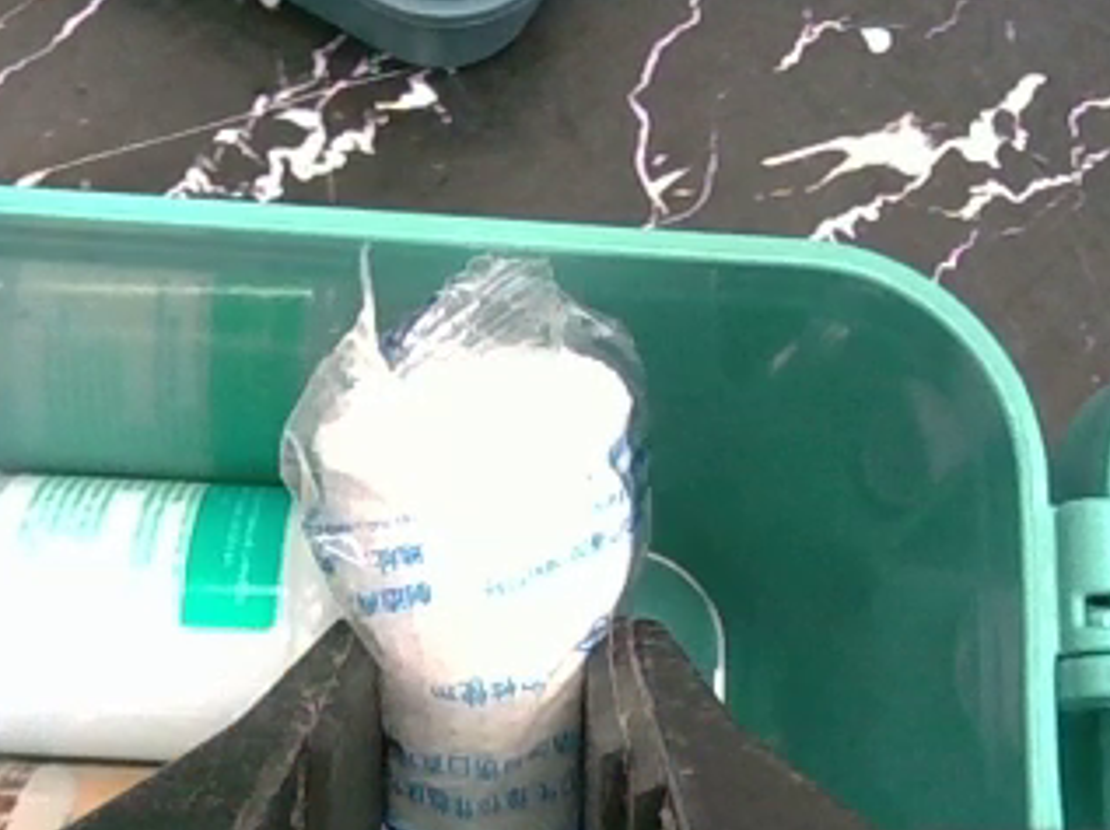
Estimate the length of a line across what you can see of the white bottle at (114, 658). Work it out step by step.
Actual size ≈ 4.1 cm
Edges: (112, 758), (118, 482)
Apparent size = √((118 - 112)² + (758 - 482)²) = 276 px
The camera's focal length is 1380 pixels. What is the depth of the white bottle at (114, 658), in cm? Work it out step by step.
Distance = focal length · actual size / apparent size = 1380 · 4.1 / 276 = 20.5 cm
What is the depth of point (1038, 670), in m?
0.130
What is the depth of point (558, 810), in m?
0.136
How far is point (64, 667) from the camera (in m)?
0.200
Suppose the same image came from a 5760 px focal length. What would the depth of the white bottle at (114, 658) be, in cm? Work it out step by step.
Distance = focal length · actual size / apparent size = 5760 · 4.1 / 276 = 85.6 cm
